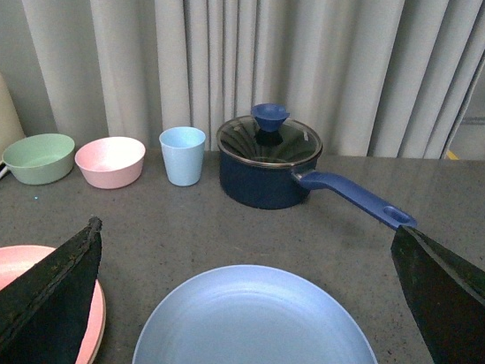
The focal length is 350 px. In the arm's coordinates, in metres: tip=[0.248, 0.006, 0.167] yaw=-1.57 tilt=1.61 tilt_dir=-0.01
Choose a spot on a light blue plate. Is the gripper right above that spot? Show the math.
Light blue plate: at (255, 320)
Going straight down, the gripper lands: below the image
Gap right in the image ≈ 0.029 m
Gap up in the image ≈ 0.173 m
Image right, in the arm's axes = (cos(yaw), sin(yaw)) = (cos(-1.57), sin(-1.57)) = (0.001, -1.000)
Image up, in the arm's axes = (-sin(yaw), cos(yaw)) = (1.000, 0.001)
Move = gap right × image right + gap up × image up = 0.029 × (0.001, -1.000) + 0.173 × (1.000, 0.001) = (0.173, -0.029) m
Goal = tip + move = (0.248, 0.006) + (0.173, -0.029) = (0.421, -0.023) m
Distance to move = √(0.173² + (-0.029)²) = 0.175 m
Lined up (within 0.02 m)? 0.175 ≥ 0.02, so no
